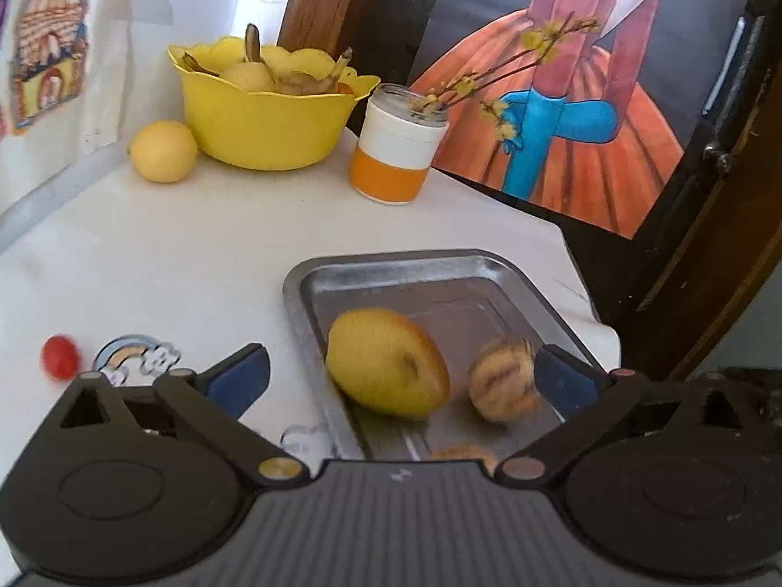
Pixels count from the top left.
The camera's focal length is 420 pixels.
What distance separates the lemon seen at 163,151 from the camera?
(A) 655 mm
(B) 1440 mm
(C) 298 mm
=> C
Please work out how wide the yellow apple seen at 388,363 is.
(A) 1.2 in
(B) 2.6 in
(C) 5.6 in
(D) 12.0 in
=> B
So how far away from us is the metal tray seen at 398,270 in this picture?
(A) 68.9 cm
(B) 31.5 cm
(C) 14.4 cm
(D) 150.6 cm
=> B
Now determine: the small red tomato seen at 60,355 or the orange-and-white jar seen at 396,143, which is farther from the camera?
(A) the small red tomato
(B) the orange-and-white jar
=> B
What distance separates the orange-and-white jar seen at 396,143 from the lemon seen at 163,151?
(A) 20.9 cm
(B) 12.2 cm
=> A
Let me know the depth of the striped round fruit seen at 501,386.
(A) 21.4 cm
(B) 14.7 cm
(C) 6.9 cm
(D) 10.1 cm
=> A
